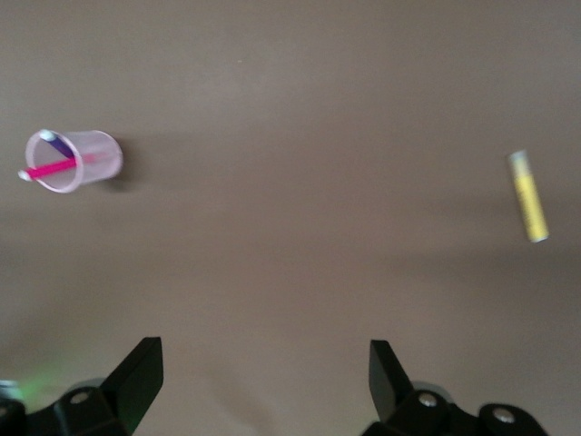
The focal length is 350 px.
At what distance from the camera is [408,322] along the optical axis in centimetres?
57.6

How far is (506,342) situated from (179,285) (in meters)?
0.561

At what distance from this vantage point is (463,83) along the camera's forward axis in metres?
0.470

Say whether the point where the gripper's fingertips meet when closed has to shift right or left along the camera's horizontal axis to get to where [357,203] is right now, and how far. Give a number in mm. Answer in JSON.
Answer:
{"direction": "right", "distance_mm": 110}

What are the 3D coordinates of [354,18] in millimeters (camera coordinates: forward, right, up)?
(477, 84, 274)

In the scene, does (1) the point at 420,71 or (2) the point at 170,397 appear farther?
(2) the point at 170,397

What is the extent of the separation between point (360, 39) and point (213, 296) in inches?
18.95

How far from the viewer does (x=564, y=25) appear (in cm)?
43.3

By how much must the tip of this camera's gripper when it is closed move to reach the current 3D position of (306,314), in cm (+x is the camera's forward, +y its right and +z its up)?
(44.7, 3.4, -10.6)

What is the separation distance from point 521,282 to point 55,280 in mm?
841

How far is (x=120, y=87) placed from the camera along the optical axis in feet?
1.865

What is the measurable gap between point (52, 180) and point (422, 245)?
1.898ft

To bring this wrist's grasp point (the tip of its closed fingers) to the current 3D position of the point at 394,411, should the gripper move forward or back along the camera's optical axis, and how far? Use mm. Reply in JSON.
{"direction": "back", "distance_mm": 58}

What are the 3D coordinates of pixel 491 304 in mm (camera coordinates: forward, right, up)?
(541, 308, -132)

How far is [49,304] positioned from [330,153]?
0.656m

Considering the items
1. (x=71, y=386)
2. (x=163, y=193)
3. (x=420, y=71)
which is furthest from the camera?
(x=71, y=386)

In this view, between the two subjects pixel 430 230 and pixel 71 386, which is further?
pixel 71 386

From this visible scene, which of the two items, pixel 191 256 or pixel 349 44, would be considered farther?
pixel 191 256

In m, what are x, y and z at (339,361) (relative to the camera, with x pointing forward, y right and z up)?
(0.622, 0.084, -0.253)

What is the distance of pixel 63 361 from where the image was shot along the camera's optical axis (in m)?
0.757

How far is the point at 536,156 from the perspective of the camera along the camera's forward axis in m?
0.476

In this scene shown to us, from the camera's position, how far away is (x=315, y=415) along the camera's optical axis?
0.664 metres

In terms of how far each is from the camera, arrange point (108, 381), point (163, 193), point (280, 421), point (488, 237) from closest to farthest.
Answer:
point (108, 381)
point (488, 237)
point (163, 193)
point (280, 421)

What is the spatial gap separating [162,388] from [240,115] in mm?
572

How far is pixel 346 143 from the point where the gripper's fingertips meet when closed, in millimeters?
407

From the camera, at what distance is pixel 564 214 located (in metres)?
0.487

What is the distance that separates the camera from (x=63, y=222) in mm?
660
